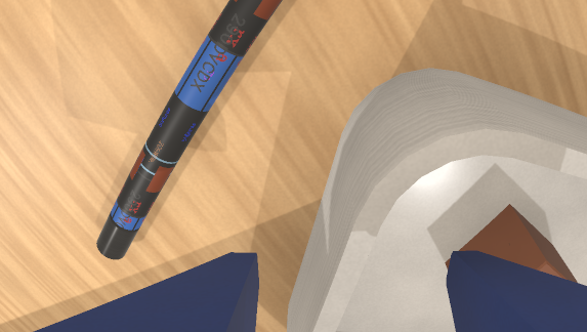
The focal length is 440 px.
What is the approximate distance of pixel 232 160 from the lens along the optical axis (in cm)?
11.7

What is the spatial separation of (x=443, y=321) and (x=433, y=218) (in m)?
0.04

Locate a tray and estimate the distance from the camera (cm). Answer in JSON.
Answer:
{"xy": [450, 206], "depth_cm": 11.8}

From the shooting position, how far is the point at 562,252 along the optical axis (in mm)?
126

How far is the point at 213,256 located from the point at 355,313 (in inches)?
1.96

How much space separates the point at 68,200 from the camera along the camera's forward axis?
0.12 m

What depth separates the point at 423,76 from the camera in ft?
0.32

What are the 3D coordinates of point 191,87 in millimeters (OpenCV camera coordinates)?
(-23, -18, 97)

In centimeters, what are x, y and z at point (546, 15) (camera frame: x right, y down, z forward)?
(6.4, -3.8, 9.5)

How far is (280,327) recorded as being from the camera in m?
0.15

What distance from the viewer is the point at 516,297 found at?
2.43 inches

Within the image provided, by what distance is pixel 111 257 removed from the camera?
12.2cm

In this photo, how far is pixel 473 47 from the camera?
0.10 metres

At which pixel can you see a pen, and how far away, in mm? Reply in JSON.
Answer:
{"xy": [208, 79], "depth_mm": 96}

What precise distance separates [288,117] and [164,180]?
3.6 centimetres

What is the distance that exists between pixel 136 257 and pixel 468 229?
0.10 meters
